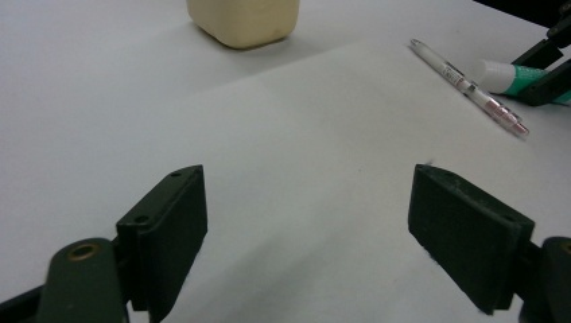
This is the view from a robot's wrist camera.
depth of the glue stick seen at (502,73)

247 mm

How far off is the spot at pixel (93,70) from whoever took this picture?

212 mm

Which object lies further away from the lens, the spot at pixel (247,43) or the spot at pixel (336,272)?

the spot at pixel (247,43)

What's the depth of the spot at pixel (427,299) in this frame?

129 mm

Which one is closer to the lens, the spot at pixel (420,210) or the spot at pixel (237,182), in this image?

the spot at pixel (420,210)

